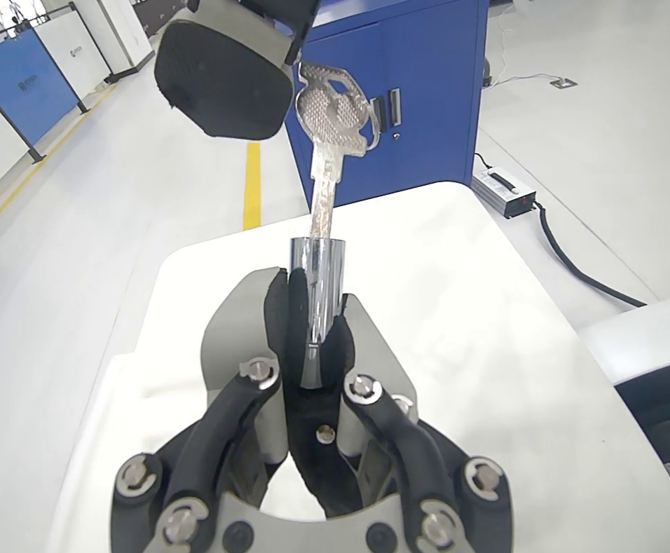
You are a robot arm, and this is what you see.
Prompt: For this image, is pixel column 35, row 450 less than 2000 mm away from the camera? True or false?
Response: true

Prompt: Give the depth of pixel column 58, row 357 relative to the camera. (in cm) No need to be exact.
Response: roughly 134 cm

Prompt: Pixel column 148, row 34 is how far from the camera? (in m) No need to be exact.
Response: roughly 5.59 m

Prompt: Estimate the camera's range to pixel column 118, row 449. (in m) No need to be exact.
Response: roughly 0.36 m

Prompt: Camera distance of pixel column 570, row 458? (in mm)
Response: roughly 307 mm

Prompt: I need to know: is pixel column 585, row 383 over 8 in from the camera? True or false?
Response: true

